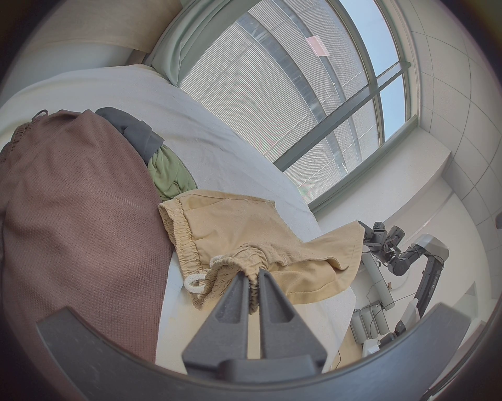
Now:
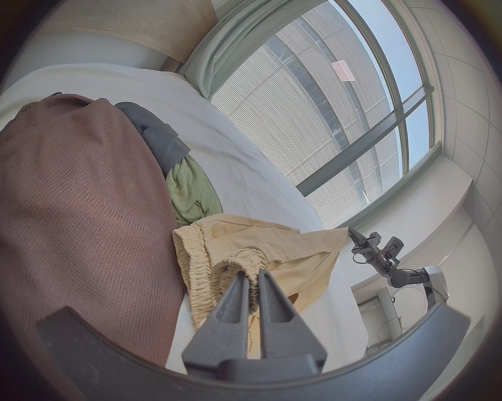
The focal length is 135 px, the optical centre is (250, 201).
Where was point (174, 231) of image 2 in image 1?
[159, 205]
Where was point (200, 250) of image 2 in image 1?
[180, 216]
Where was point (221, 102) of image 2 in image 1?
[191, 85]
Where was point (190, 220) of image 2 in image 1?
[171, 196]
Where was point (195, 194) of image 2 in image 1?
[172, 176]
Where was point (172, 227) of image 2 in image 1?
[157, 202]
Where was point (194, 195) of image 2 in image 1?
[171, 176]
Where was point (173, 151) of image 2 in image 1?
[150, 143]
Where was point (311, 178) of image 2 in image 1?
[287, 153]
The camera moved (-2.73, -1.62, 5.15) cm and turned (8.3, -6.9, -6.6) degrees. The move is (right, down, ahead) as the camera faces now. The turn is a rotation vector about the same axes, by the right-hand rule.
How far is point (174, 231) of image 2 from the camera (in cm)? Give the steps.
In image 1: (159, 205)
Lens distortion: too large to triangulate
Depth by eye ≈ 13.8 cm
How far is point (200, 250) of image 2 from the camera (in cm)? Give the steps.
In image 1: (180, 216)
Lens distortion: too large to triangulate
Depth by eye ≈ 14.0 cm
